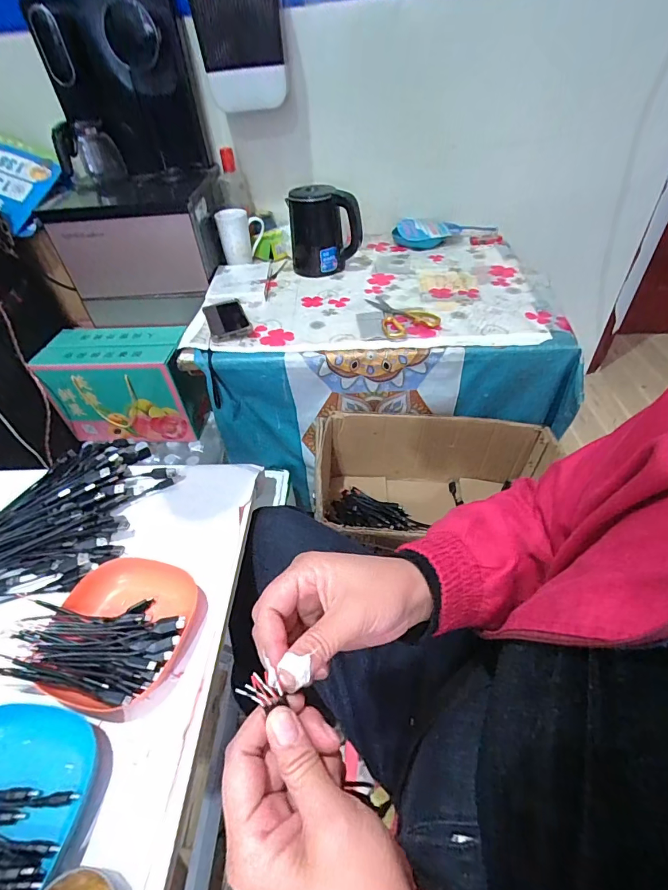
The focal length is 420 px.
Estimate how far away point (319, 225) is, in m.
0.92
